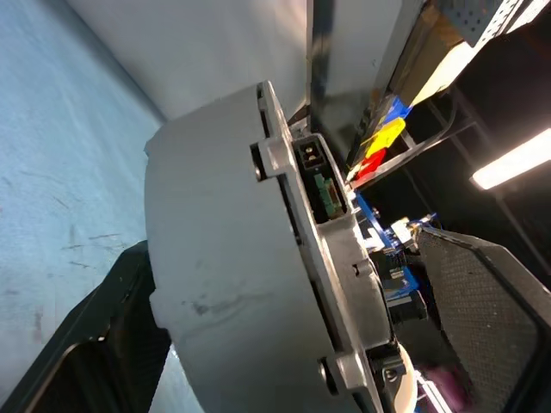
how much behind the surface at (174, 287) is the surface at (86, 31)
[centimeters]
45.5 cm
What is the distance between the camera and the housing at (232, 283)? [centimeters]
6.3 cm
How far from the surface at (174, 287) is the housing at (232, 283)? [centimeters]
1.1 cm
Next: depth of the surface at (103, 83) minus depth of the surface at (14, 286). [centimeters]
31.1 cm
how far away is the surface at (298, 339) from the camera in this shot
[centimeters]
6.2 cm
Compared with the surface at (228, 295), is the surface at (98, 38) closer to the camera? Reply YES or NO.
NO
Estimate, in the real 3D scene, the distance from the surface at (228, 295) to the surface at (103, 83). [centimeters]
49.4 cm
